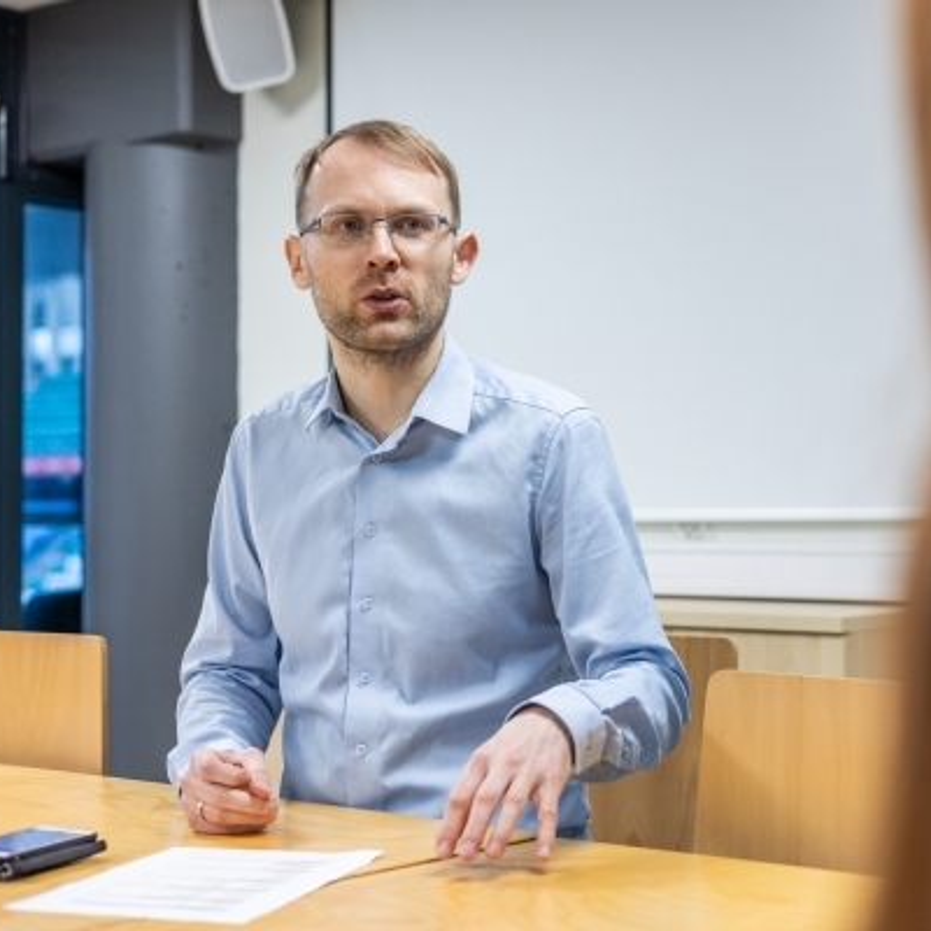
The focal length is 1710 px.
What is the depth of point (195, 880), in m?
1.755
